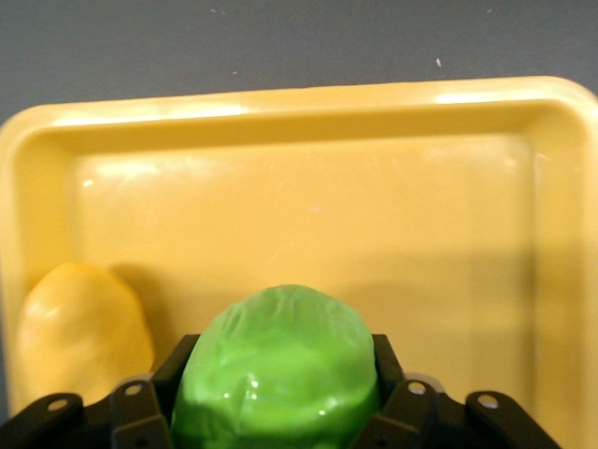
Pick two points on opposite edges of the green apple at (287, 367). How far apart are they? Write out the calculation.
Actual size ≈ 6.2 cm
Edge pixels: (186, 367), (376, 367)
Size in the image = 376 - 186 = 190 px
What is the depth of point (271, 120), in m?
0.195
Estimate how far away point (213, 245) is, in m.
0.221
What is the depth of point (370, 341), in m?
0.130
